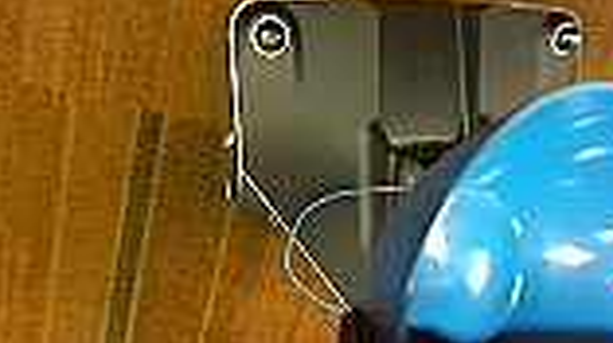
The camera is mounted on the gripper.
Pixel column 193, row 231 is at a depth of 33.4 in.
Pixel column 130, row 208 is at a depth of 31.3 in.
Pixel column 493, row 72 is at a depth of 24.1 in.
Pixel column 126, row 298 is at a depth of 33.6 in.
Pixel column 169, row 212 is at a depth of 32.3 in.
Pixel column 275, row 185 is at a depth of 21.0 in.
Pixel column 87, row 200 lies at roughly 30.3 in from the camera.
